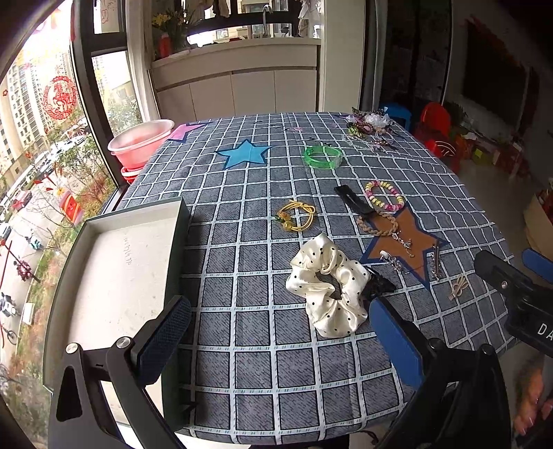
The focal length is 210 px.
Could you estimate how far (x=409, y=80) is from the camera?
1251 millimetres

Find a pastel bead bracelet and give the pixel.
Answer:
(384, 195)

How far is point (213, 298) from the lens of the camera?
217 mm

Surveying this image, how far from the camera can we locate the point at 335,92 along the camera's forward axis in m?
1.128

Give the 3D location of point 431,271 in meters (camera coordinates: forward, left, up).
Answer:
(0.225, -0.200, -0.046)

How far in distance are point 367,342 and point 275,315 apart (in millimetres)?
98

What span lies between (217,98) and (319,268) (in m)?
1.465

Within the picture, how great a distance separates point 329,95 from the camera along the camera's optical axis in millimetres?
1150

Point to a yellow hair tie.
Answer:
(298, 214)

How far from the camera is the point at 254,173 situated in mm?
364

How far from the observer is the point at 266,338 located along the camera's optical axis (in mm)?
188

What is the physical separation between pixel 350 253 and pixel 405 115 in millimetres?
1648

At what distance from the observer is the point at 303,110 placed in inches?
52.51

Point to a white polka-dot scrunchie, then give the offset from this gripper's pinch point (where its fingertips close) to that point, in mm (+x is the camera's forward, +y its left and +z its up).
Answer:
(328, 283), offset (70, -49, -11)

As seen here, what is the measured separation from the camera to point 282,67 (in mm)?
1073

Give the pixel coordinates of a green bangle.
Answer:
[323,155]

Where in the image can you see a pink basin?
(140, 142)

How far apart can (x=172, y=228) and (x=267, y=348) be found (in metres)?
0.209

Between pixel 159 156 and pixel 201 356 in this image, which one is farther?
pixel 159 156

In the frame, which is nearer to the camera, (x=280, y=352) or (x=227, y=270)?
(x=280, y=352)

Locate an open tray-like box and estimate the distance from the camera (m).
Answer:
(121,263), 0.240 m

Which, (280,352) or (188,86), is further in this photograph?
(188,86)

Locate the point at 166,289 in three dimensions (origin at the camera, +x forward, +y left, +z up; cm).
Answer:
(18.4, 11.1, -5.3)
